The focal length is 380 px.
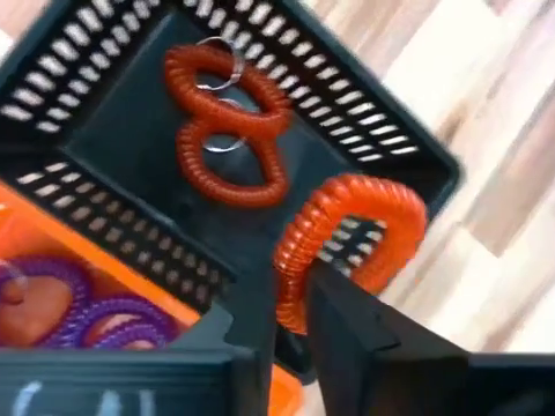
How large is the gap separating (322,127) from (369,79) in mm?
55

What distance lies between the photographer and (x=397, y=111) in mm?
152

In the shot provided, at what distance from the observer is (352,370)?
0.068 m

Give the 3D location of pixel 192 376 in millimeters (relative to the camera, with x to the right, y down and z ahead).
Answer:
(-8, 16, 34)

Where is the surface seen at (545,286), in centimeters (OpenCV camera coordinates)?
(20.7, 6.1, 29.7)

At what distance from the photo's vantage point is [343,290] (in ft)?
0.274

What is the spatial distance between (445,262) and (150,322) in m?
0.200

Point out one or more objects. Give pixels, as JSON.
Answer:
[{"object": "orange spring keychain", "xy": [343, 236]}]

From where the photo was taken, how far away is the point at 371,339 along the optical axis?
6.3cm

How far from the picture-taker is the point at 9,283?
6.52 inches

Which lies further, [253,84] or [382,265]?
[253,84]

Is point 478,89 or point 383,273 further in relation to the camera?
point 478,89

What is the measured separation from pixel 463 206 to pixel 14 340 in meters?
0.280

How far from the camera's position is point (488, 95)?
0.847 feet

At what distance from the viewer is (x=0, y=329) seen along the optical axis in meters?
0.168

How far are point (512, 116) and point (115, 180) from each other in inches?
10.40

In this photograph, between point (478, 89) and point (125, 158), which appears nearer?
point (125, 158)

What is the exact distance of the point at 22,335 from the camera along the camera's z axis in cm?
17.2
